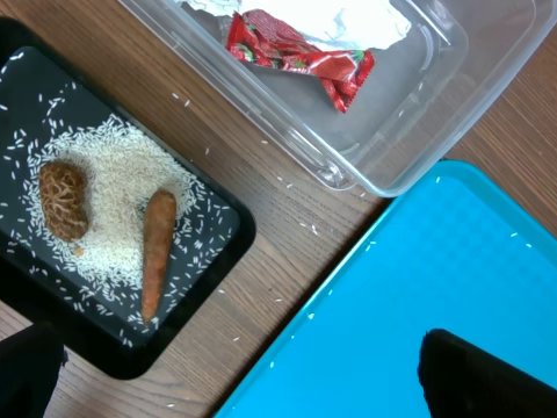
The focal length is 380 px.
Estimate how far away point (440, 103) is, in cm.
32.9
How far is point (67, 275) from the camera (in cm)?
34.4
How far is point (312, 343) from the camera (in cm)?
37.1
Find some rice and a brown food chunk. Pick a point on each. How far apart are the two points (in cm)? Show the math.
Rice: pixel (128, 167), depth ≈ 33.4 cm
Brown food chunk: pixel (60, 175), depth ≈ 30.9 cm
Difference in the image plane ≈ 4.9 cm
Depth difference = 33.4 - 30.9 = 2.5 cm
Straight-line distance = √(difference in the image plane² + depth difference²) = √(4.9² + 2.5²) = 5.5 cm
